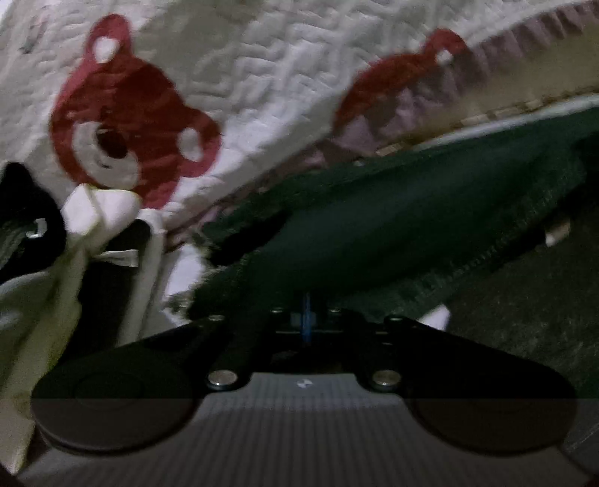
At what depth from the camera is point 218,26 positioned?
0.657 ft

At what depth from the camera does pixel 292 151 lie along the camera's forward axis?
28.4 cm

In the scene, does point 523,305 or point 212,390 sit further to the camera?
point 523,305

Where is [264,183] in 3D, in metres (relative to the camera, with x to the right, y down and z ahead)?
(-0.045, -0.069, 0.307)

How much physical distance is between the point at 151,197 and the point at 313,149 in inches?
8.30

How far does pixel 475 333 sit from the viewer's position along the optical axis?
0.13 meters

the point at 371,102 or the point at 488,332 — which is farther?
the point at 371,102

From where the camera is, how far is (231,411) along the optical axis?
0.05m

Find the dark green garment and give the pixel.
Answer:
(412, 225)

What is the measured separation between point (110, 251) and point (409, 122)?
0.33m

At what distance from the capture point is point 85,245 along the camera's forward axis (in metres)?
0.18

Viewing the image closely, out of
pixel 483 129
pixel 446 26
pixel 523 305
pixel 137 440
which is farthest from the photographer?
pixel 483 129

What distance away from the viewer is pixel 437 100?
0.807ft

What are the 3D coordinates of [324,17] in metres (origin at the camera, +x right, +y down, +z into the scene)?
(0.018, -0.213, 0.198)

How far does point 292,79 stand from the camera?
0.24 m

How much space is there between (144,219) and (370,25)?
0.32 metres

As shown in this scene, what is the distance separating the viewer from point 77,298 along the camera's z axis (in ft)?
0.55

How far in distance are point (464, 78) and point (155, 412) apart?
347 millimetres
